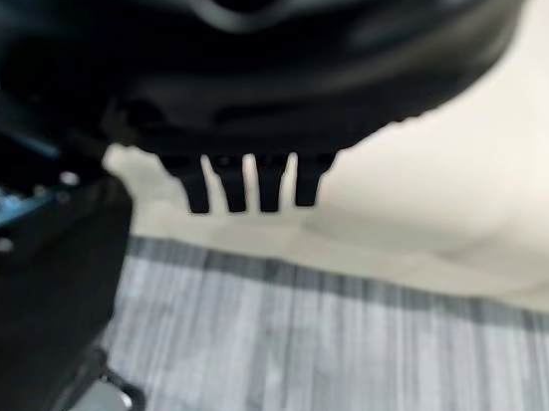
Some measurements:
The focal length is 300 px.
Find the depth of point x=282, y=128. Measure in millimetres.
68mm

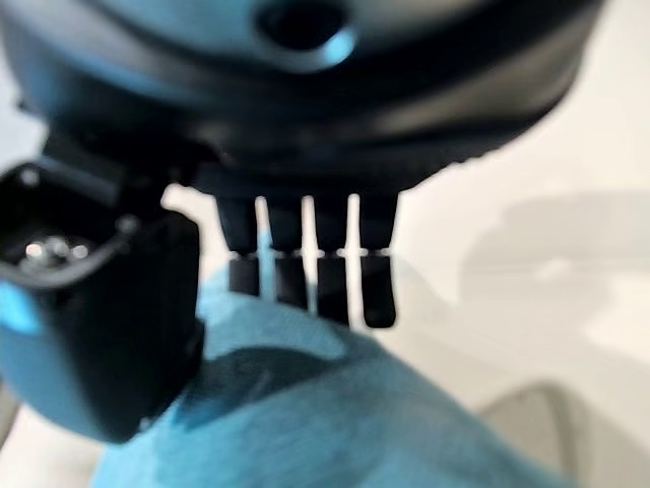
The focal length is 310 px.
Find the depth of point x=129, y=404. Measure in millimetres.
68mm

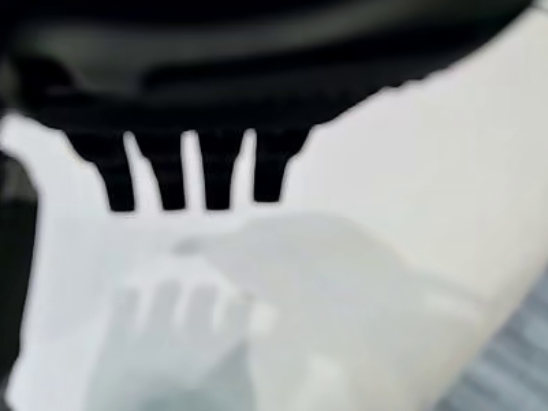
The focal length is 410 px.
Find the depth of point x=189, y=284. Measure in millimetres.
249mm

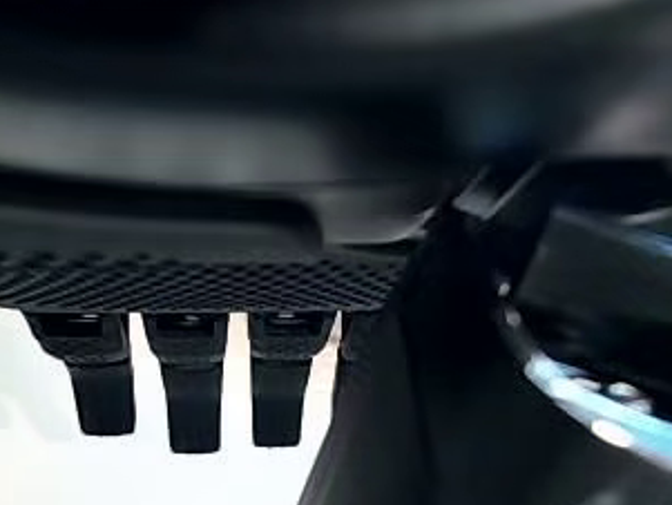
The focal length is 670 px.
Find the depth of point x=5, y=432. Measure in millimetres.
230mm

